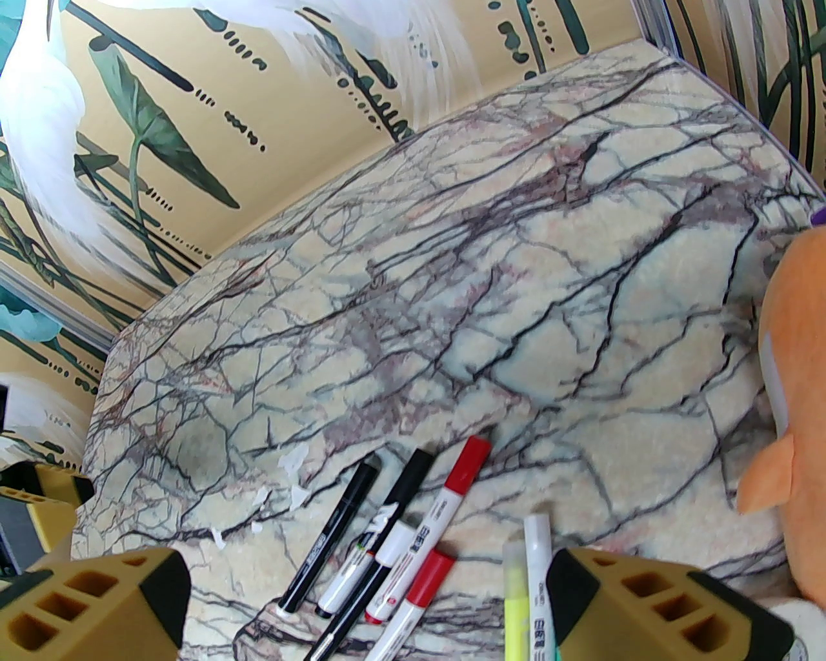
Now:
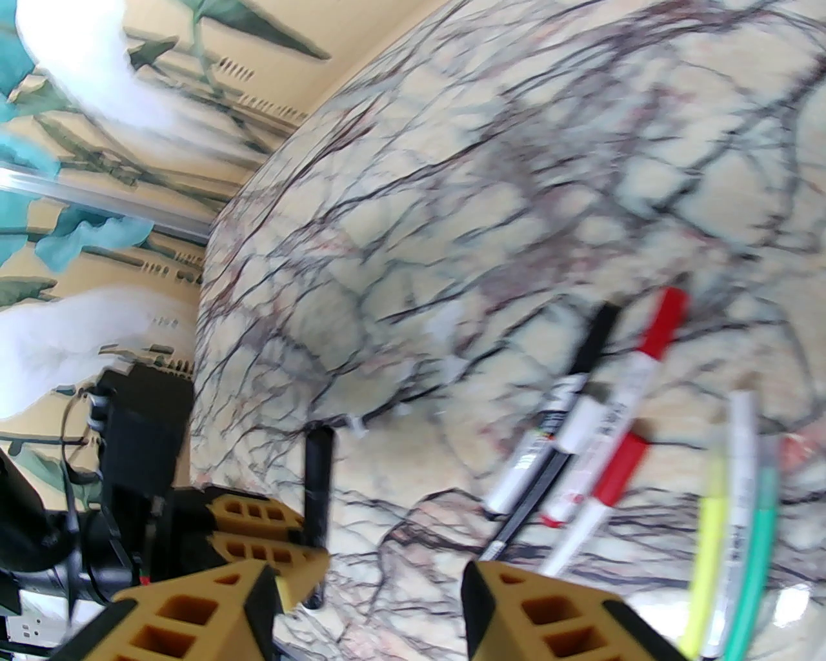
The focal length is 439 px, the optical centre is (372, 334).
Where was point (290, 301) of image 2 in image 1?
[171, 426]
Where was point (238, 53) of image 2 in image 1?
[163, 187]
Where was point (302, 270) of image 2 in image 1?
[184, 401]
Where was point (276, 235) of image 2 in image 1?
[166, 365]
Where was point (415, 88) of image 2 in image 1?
[303, 251]
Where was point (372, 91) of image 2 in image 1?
[268, 247]
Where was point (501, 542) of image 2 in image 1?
[332, 637]
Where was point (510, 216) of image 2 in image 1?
[356, 376]
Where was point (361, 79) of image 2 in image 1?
[261, 233]
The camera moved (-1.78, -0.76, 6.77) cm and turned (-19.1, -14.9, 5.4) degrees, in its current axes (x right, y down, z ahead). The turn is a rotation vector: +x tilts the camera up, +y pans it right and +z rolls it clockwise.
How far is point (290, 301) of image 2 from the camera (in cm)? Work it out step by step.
In image 1: (171, 426)
Lens distortion: too large to triangulate
Estimated depth ~ 50.2 cm
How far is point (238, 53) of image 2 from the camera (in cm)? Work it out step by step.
In image 1: (163, 187)
Lens distortion: too large to triangulate
Estimated depth ~ 47.3 cm
